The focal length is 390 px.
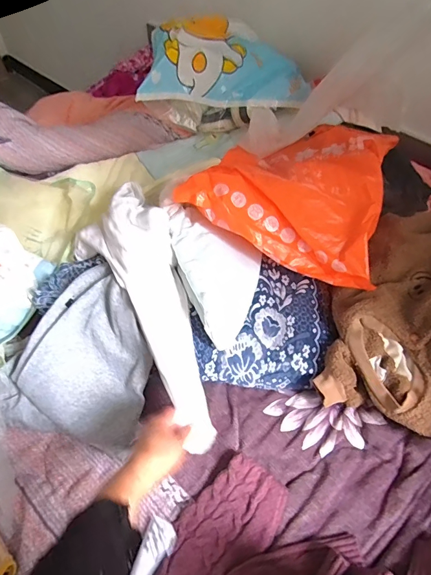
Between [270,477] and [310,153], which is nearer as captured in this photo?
[270,477]

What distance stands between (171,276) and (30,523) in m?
0.428

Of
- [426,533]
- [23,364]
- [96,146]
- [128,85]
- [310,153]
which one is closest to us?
[426,533]

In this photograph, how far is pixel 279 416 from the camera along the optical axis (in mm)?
640

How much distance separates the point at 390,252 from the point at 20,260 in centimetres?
68.3

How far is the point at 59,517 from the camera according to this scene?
1.882ft

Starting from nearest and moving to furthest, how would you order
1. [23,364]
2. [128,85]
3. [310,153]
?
[23,364], [310,153], [128,85]

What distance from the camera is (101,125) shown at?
0.892 meters

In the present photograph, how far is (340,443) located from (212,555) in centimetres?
24.8

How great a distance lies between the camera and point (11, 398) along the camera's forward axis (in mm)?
642

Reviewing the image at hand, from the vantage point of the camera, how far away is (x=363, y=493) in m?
0.579

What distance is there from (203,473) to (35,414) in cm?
28.5

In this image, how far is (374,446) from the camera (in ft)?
2.025

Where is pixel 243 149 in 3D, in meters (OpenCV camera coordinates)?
(0.062, -0.313, 0.889)

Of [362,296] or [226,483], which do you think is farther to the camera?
[362,296]

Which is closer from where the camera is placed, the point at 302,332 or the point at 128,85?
the point at 302,332

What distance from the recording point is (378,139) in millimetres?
747

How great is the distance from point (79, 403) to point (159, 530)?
11.08 inches

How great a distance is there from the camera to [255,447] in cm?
61.9

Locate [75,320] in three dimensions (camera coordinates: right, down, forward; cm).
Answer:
(-23.6, 5.5, 66.2)

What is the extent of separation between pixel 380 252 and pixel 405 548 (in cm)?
43.9

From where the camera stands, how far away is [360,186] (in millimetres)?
684

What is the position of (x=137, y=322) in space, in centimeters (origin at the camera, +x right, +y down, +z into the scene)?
(-12.5, 5.5, 63.0)
